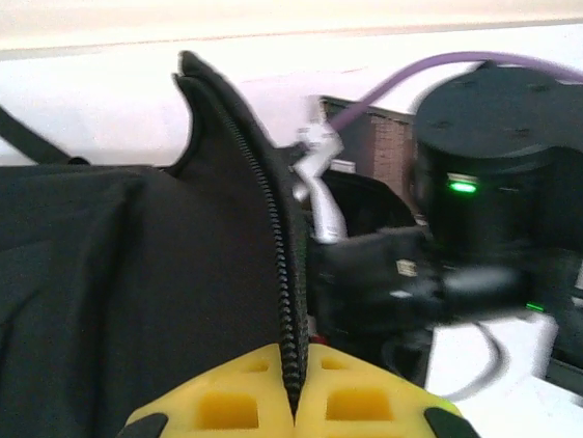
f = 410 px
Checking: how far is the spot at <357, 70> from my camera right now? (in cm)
It's 54.8cm away.

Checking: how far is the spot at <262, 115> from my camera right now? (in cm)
It's 49.2cm away.

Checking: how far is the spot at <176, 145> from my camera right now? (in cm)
It's 45.9cm away.

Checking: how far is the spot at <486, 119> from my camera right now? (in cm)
It's 14.3cm away.

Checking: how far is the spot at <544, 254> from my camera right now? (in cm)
It's 15.8cm away.

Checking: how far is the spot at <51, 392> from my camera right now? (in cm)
It's 29.6cm away.

